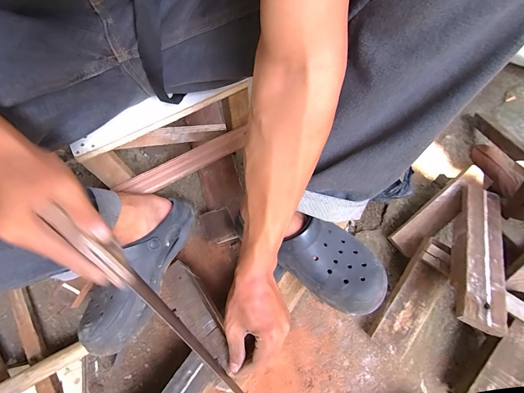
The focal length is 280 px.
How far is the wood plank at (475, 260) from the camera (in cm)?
47.8
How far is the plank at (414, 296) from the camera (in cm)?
50.9
